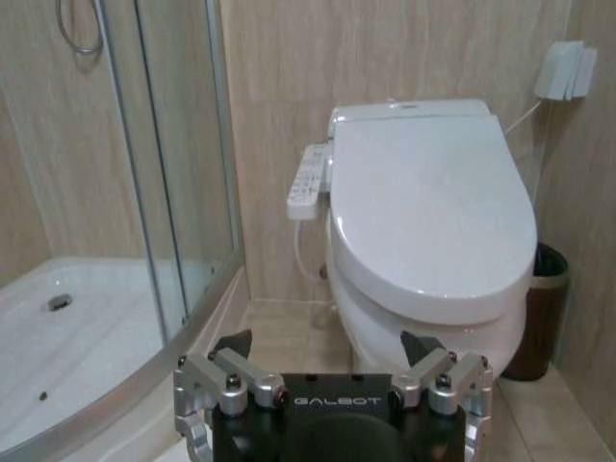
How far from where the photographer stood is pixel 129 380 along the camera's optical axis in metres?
0.769

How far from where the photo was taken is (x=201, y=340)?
968 millimetres

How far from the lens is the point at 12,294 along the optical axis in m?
1.236

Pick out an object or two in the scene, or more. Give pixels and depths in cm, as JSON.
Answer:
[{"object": "toilet lid", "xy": [428, 202], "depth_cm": 59.2}, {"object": "small dark bin", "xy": [544, 309], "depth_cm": 90.2}]

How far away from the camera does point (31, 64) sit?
46.42 inches

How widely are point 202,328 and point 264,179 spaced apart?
468mm

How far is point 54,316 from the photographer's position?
3.812 ft

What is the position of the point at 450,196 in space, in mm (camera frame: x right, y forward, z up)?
(263, 596, 54)

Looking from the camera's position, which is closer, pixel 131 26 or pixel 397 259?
pixel 397 259

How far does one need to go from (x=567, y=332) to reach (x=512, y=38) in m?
0.700

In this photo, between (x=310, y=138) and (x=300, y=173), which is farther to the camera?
(x=310, y=138)

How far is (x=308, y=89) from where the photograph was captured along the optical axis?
109.8cm

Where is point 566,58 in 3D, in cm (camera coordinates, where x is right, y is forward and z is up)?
(71.1, 87.8, 37.0)

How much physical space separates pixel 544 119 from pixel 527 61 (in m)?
0.157

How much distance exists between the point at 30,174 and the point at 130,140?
96.3 centimetres

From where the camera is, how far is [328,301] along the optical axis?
1.300 m

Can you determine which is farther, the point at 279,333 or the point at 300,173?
the point at 279,333

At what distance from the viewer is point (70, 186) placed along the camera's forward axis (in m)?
1.298
